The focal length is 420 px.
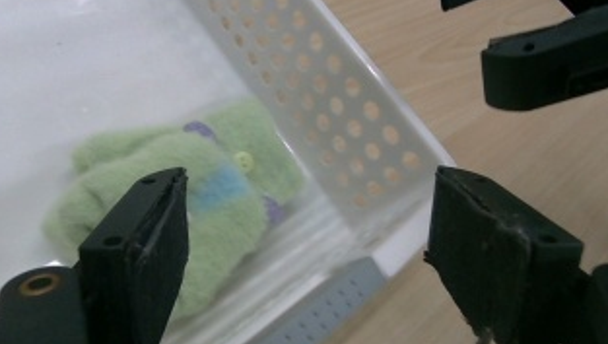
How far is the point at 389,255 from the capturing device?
6.09 inches

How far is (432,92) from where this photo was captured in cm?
34.1

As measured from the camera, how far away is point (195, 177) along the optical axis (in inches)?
6.85

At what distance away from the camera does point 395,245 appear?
0.516 ft

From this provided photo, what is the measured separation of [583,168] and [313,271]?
0.279 m

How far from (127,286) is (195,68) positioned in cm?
21.6

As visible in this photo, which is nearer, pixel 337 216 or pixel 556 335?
pixel 556 335

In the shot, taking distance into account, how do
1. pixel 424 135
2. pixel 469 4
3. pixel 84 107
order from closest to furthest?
pixel 424 135, pixel 84 107, pixel 469 4

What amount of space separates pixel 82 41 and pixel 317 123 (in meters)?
0.146

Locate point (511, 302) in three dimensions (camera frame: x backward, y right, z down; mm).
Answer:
(-72, 34, 22)

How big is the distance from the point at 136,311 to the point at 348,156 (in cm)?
17.0

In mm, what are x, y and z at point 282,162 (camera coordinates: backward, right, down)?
(-212, -11, -5)

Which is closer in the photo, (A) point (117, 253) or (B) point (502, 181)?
(A) point (117, 253)

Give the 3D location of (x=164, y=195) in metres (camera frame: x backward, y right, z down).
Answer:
(-0.086, -0.029, 0.005)

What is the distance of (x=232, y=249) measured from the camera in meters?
0.174

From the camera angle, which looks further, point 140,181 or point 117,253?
point 140,181

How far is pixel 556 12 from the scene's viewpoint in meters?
0.493

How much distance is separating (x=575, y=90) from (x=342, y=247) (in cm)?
14.6

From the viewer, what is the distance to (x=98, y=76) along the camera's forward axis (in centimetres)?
23.2

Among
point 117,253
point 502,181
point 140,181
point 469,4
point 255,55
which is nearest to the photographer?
point 117,253

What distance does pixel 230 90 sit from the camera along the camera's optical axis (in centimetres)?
26.4

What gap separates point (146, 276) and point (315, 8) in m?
0.168

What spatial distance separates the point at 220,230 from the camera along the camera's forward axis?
17.4 centimetres
